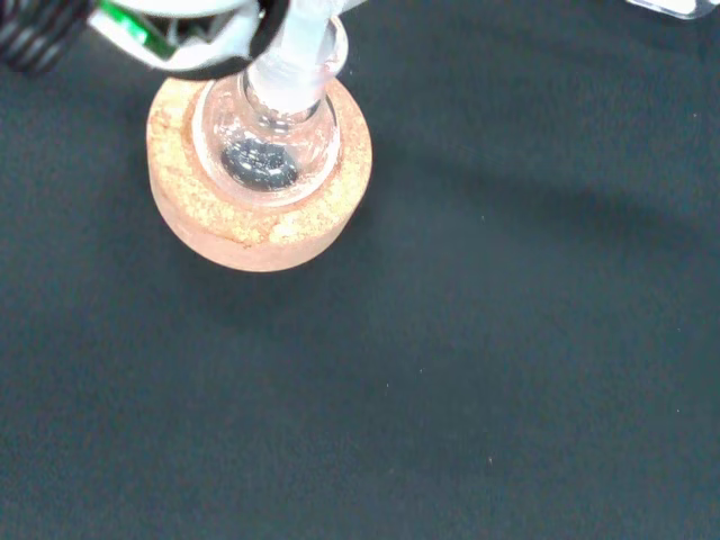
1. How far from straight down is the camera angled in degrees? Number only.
23
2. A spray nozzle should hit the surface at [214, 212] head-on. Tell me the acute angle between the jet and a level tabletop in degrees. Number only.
83
